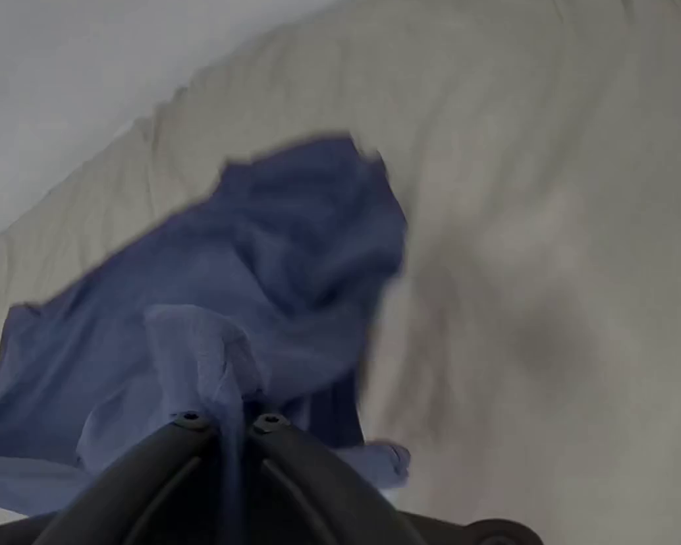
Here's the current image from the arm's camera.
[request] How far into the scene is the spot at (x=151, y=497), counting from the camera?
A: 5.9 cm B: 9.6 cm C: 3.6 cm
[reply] A
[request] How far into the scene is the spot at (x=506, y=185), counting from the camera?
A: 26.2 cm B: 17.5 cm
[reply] A
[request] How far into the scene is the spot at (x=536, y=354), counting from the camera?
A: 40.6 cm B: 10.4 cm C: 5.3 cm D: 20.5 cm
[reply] D
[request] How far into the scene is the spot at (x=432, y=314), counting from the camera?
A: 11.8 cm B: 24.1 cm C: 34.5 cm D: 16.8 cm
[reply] B
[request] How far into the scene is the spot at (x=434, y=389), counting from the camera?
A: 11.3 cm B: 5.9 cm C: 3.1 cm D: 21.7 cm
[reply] D
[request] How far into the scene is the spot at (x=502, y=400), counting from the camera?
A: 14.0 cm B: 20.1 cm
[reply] B
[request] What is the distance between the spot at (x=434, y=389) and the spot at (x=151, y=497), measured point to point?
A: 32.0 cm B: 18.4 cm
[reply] B
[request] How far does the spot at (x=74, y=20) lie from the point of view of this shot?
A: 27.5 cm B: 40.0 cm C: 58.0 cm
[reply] C
